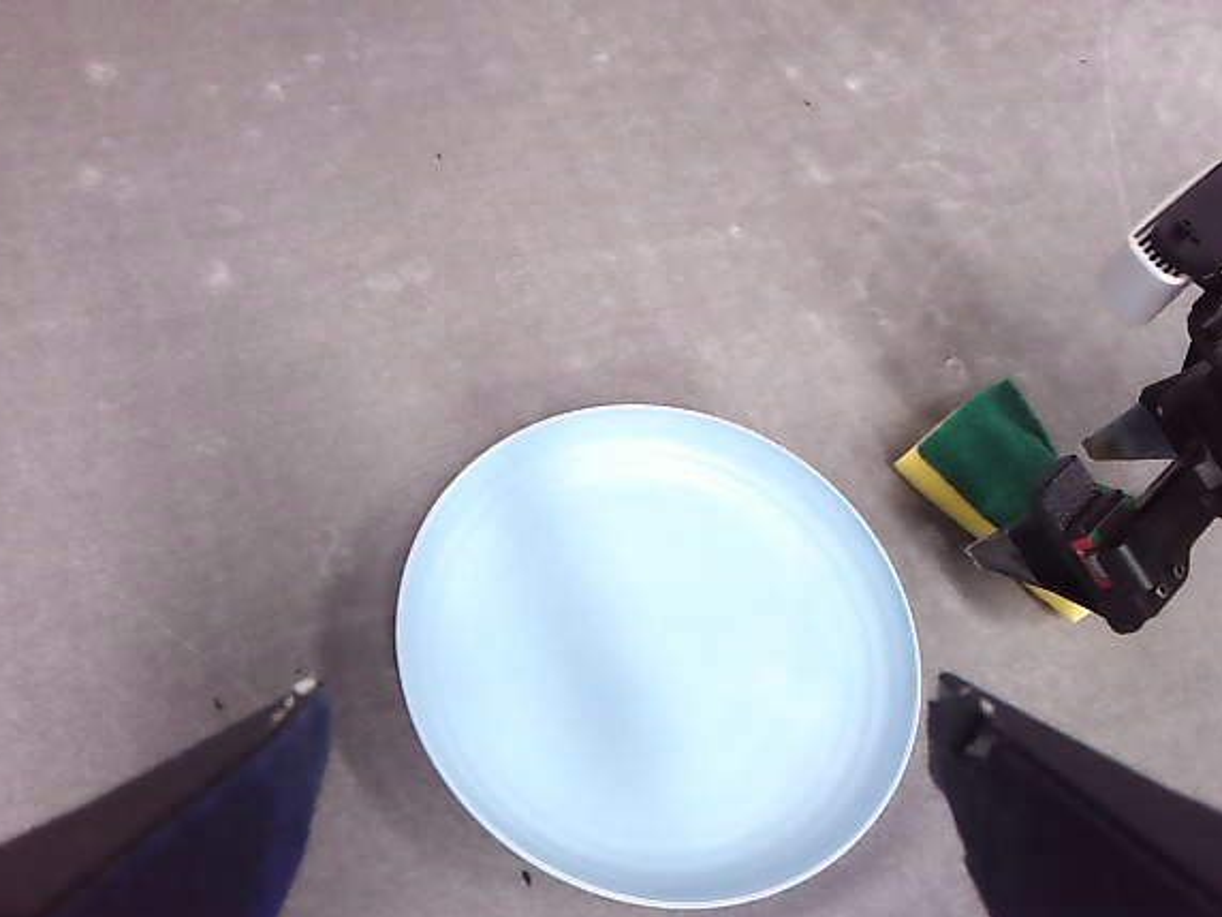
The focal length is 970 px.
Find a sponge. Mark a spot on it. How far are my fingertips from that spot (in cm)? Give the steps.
Where the fingertips would meet: at (640, 748), depth ≈ 12.3 cm
Sponge: at (981, 462), depth ≈ 43.8 cm
Forward = object depth − fingertip depth = 43.8 − 12.3 = 31.5 cm
Right of the fingertips ≈ 15.6 cm
Down from the fingertips ≈ -5.3 cm
Straight-line distance = √(forward² + right² + down²) = √(31.5² + 15.6² + (-5.3)²) = 35.5 cm
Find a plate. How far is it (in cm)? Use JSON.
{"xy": [659, 653], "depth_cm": 38.6}
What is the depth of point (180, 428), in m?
0.398
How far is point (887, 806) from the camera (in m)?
0.383
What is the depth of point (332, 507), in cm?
39.4
